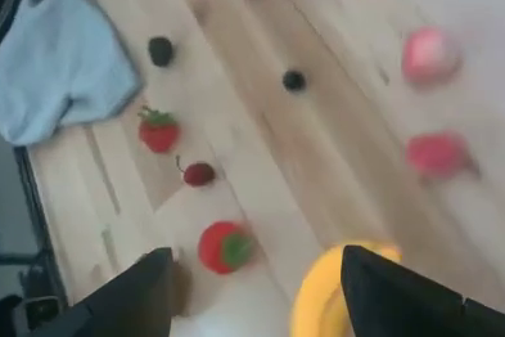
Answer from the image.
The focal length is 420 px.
### Suppose someone insists the yellow banana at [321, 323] is not closer to the camera than the red strawberry at [158, 124]. Are they wrong or right?
wrong

### If I poke the left side of the red strawberry at [158, 124], as seen in the image, does it move closer to the yellow banana?
yes

### In a right-to-left scan of the image, is the red strawberry at [158, 124] met before or after the midpoint?
after

